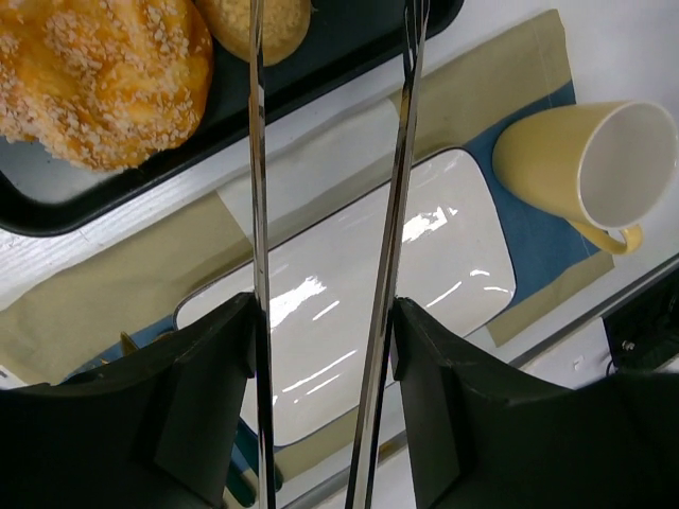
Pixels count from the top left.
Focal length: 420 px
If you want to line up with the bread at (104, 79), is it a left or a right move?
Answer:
Left
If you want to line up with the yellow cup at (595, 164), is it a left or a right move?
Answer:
Right
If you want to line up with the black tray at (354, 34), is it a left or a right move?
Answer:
Right
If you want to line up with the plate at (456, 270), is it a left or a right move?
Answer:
Right
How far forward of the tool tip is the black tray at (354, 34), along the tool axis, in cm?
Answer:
21.8 cm
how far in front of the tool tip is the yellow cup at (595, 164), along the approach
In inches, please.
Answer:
6.9 in
